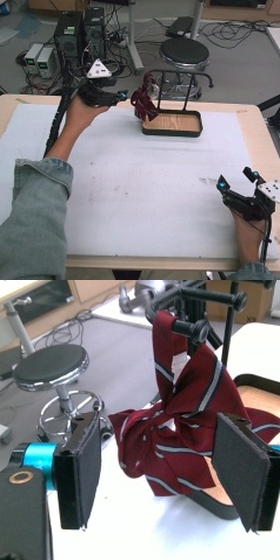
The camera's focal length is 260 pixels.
point (x=177, y=495)-to-point (x=87, y=373) depth gap ... 1.43m
the rack at pixel (x=212, y=296)-to-point (x=104, y=355) depth gap ... 1.68m
point (x=21, y=434)-to-point (x=115, y=325) depth gap ... 0.86m
3D dist point (x=21, y=434) to point (x=115, y=325) ... 1.33m
